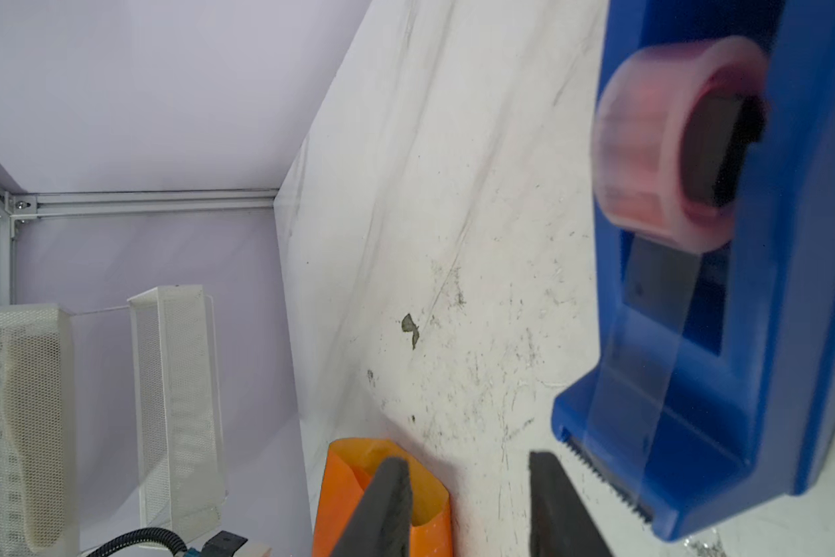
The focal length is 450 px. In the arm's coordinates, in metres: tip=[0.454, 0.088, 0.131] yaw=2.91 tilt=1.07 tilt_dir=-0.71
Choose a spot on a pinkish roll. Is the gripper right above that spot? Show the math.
Pinkish roll: pixel (668, 138)
Spot straight below the gripper: (618, 422)
Offset right in the image ≈ 0.022 m
Offset up in the image ≈ 0.068 m
Image right, in the arm's axes = (cos(yaw), sin(yaw)) = (cos(2.91), sin(2.91)) = (-0.973, 0.230)
Image up, in the arm's axes = (-sin(yaw), cos(yaw)) = (-0.230, -0.973)
Move = offset right × image right + offset up × image up = 0.022 × (-0.973, 0.230) + 0.068 × (-0.230, -0.973) = (-0.037, -0.061) m
Target = tip + move = (0.454, 0.088) + (-0.037, -0.061) = (0.417, 0.027) m
Distance to move = √((-0.037)² + (-0.061)²) = 0.071 m
Lined up (within 0.02 m)? 0.071 ≥ 0.02, so no
